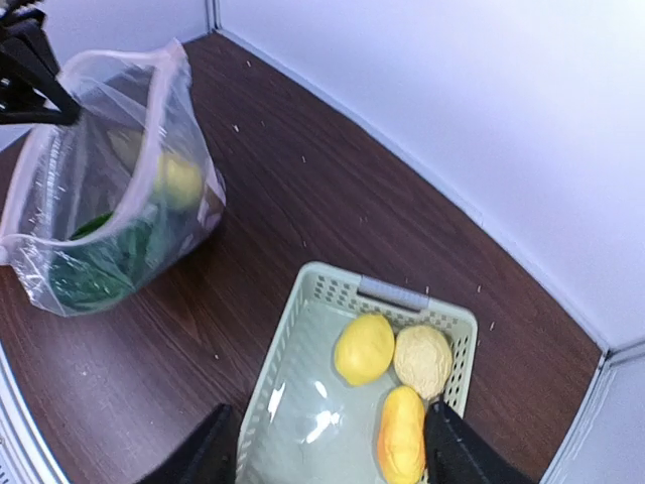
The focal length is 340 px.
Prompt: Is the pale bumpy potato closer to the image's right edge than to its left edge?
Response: Yes.

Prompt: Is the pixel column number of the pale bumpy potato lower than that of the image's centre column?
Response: No.

